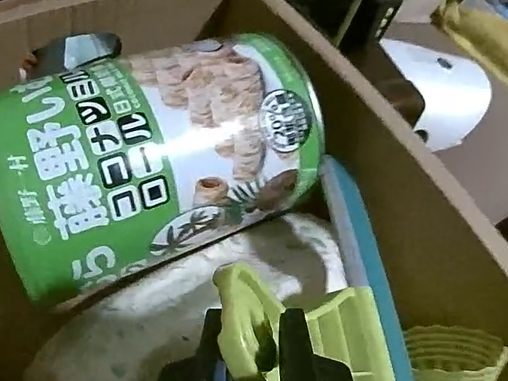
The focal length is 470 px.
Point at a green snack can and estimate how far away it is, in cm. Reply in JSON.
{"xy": [144, 165], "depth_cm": 16.8}
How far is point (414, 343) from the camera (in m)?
0.222
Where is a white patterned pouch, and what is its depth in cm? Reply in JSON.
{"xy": [122, 361], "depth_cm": 16.5}
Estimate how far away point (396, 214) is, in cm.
23.2
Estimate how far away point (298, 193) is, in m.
0.223
